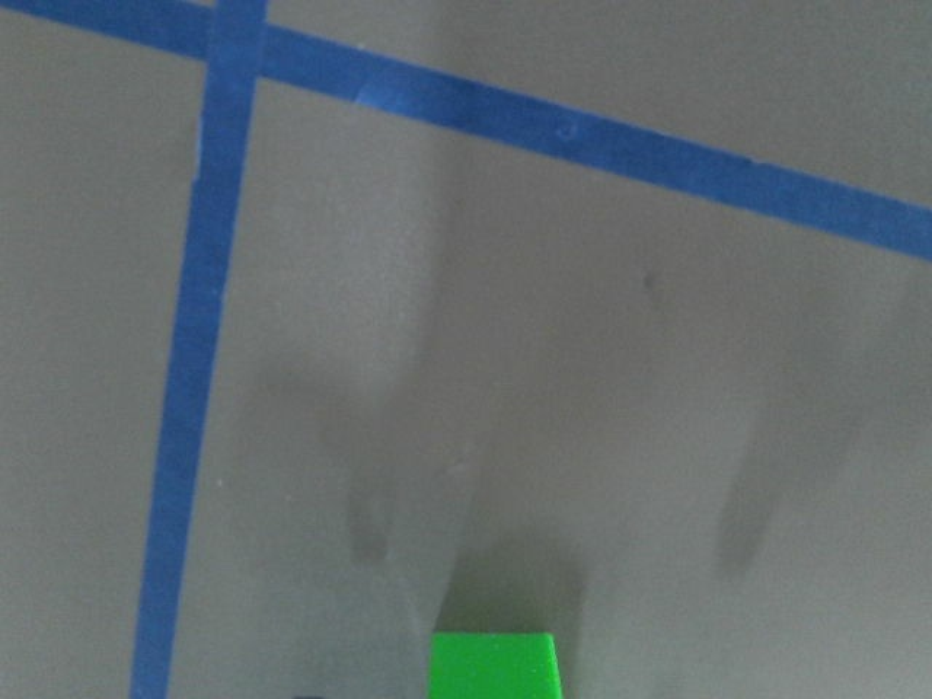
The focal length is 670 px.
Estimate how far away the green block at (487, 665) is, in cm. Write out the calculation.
Real size ≈ 3.1 cm
Opposite edges: (431, 665), (557, 665)
Size in pixels = 557 − 431 = 126 px
Distance from the camera = focal length × real size ÷ size in pixels = 670 × 3.1 ÷ 126 = 16.5 cm
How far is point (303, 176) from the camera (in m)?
0.14
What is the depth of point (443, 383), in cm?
15.6
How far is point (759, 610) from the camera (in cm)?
17.5
